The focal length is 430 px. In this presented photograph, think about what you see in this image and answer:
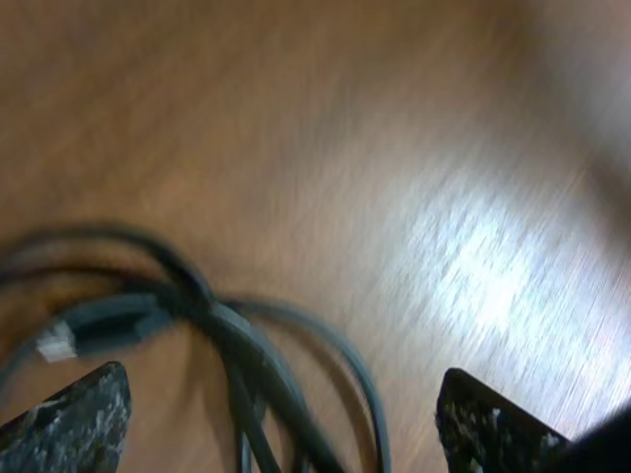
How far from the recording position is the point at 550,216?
0.234m

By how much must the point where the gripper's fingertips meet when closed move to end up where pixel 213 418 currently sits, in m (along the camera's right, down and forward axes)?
(-0.032, 0.034, 0.063)

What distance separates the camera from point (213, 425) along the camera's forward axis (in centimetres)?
15.7

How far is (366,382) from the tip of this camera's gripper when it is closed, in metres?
0.096

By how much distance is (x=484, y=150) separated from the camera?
0.222m

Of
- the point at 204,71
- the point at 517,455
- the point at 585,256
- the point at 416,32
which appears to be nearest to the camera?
the point at 517,455

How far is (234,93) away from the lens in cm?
17.5

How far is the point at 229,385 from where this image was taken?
161 millimetres

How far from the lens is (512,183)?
0.742ft

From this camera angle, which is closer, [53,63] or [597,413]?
[53,63]

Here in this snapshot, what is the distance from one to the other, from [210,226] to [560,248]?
0.185 meters

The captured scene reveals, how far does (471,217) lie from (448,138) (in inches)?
1.59

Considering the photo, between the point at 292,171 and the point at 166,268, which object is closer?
the point at 166,268

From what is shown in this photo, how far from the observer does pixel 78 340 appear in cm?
14.3

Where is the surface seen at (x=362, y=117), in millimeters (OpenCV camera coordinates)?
(21, -54, 197)

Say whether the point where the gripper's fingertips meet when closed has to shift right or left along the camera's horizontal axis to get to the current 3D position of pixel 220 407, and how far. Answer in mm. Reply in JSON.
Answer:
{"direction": "left", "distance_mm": 30}

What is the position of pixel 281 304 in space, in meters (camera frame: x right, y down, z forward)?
(-0.014, 0.027, 0.173)

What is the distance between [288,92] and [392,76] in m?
0.055

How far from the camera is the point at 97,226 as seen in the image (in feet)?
0.493

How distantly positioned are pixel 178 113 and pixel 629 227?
257 mm

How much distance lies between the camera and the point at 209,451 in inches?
6.13

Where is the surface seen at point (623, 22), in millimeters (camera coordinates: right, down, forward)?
(194, -135, 277)

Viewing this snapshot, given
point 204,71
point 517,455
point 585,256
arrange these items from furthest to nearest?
point 585,256, point 204,71, point 517,455

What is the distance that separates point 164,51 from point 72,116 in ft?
0.145

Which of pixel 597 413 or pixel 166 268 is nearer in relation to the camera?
pixel 166 268

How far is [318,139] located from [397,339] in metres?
0.095

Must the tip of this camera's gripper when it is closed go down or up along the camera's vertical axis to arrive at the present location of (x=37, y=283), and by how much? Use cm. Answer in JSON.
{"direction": "up", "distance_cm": 1.8}
